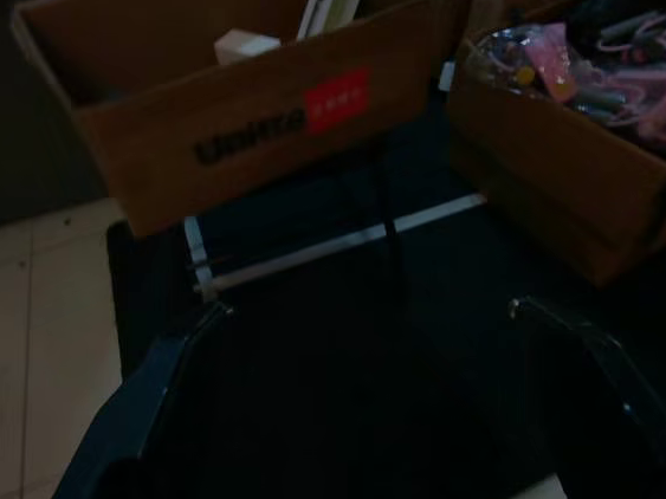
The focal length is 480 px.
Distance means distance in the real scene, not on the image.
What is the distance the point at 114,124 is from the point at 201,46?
364mm

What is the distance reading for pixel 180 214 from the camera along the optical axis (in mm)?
566

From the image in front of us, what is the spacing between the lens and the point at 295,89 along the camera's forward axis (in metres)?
0.537

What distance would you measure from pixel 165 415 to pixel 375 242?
0.992 metres

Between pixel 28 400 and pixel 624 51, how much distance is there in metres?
1.238

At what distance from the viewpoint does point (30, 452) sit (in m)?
0.809

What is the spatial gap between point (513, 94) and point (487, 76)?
2.25 inches

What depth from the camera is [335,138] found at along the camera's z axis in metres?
0.629

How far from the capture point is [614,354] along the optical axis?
0.256ft

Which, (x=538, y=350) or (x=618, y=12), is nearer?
(x=538, y=350)

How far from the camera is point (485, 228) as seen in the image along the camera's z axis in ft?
3.464

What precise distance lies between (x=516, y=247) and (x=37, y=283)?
103.3cm

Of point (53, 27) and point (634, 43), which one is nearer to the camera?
point (53, 27)

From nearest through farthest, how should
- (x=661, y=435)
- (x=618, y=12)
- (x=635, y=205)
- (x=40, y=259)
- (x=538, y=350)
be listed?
(x=661, y=435) < (x=538, y=350) < (x=635, y=205) < (x=618, y=12) < (x=40, y=259)

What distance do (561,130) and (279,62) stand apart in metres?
0.547

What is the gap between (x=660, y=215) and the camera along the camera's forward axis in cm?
75.8

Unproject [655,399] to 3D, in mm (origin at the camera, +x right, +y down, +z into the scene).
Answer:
(48, 22, 71)

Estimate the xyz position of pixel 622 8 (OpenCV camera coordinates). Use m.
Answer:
(0.552, -0.458, 0.909)

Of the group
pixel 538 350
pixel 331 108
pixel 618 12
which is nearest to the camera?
pixel 538 350

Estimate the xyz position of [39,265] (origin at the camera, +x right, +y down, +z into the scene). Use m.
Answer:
(-0.659, 0.036, 1.089)

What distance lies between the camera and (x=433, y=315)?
0.914 m

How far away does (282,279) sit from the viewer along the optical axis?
1004mm

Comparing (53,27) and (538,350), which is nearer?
(538,350)
